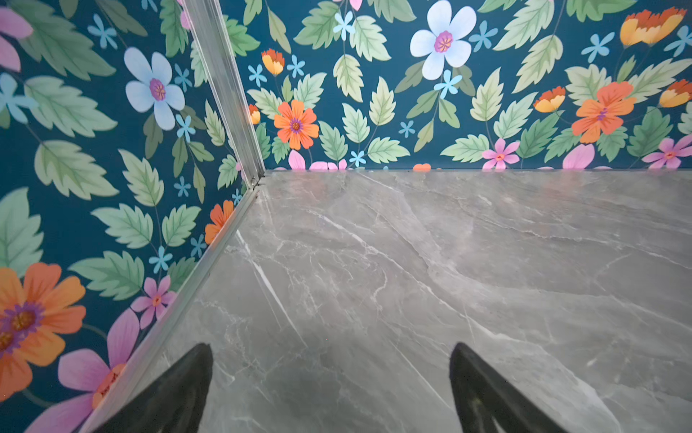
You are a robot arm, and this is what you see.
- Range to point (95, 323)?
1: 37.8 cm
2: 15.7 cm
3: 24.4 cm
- 3
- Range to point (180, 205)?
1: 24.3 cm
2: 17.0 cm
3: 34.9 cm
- 3
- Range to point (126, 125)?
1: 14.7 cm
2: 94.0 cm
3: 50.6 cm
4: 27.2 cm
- 4
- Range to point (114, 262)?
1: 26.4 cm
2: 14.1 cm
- 1
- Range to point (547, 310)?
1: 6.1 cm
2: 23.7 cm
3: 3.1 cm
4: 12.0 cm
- 2
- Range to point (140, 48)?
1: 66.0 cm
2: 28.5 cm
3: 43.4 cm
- 2
